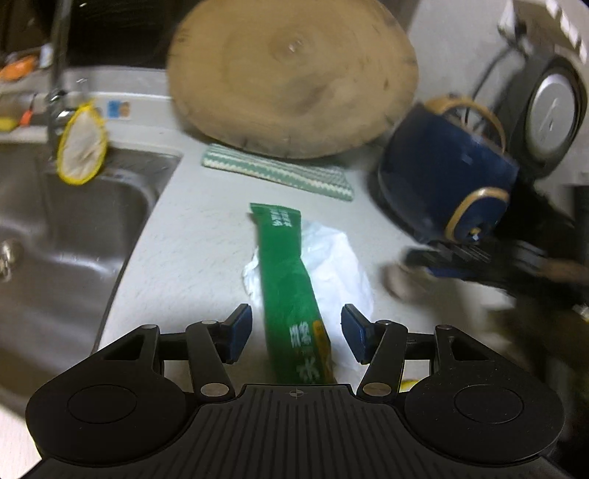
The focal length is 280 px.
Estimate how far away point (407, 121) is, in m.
0.354
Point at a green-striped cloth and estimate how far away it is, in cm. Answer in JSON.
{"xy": [279, 172], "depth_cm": 39.0}
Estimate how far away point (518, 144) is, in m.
0.406
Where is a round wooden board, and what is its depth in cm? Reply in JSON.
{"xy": [291, 73], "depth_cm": 35.8}
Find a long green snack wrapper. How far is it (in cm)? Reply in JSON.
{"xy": [291, 286], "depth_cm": 21.5}
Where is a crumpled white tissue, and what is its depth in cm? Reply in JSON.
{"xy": [338, 265], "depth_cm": 24.9}
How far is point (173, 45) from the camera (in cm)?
32.3
